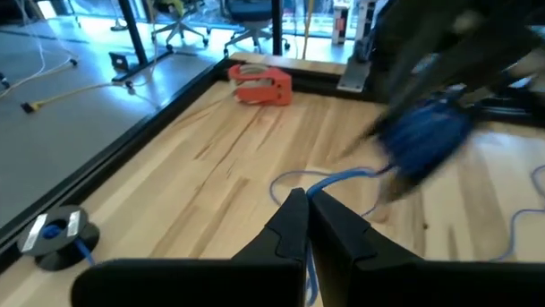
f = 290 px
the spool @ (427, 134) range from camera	13.4 cm
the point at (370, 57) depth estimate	58.1 cm
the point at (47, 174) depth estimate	167.8 cm
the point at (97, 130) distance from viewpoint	202.3 cm
